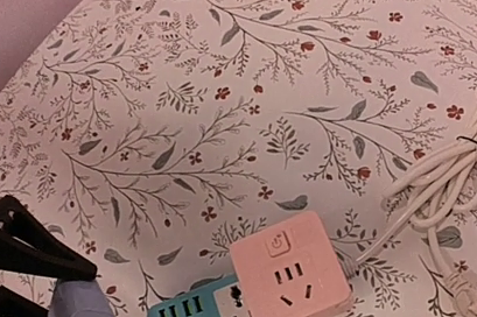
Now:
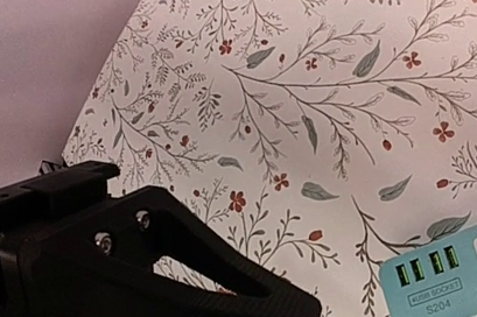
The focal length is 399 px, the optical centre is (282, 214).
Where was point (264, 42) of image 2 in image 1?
[94, 134]
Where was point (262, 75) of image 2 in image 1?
[89, 161]
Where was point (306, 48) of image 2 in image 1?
[123, 143]
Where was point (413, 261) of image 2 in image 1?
[171, 307]
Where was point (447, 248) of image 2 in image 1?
[195, 298]
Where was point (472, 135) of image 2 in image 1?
[230, 217]
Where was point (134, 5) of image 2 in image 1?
[5, 81]
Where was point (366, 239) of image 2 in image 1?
[147, 294]
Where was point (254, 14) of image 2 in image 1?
[92, 109]
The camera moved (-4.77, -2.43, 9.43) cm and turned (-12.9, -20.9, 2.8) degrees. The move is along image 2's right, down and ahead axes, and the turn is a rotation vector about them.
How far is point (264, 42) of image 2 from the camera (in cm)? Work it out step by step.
In image 1: (94, 134)
Lens distortion: too large to triangulate
Depth: about 35.0 cm
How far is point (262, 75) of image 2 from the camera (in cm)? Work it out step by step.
In image 1: (89, 161)
Lens distortion: too large to triangulate
Depth: about 34.6 cm
